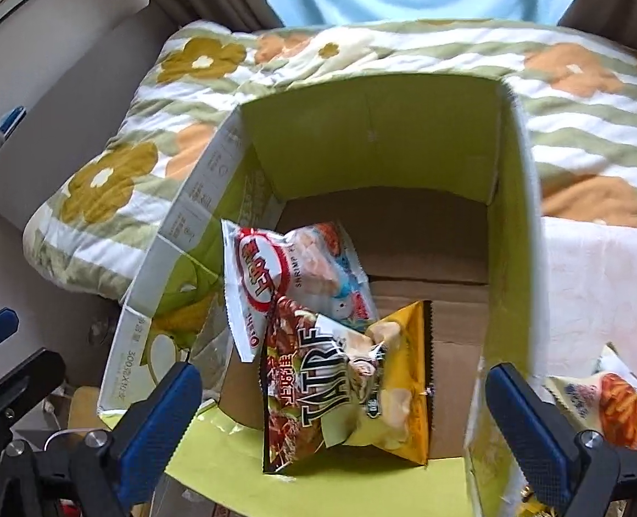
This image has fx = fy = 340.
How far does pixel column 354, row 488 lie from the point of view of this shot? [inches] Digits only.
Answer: 6.5
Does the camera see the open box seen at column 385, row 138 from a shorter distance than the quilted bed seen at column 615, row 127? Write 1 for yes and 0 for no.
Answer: 1
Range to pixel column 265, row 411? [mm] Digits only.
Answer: 201
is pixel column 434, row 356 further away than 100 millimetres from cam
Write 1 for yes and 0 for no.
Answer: 1
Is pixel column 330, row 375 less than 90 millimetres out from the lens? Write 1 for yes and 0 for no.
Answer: 0
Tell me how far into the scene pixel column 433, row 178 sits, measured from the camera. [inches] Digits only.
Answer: 12.0
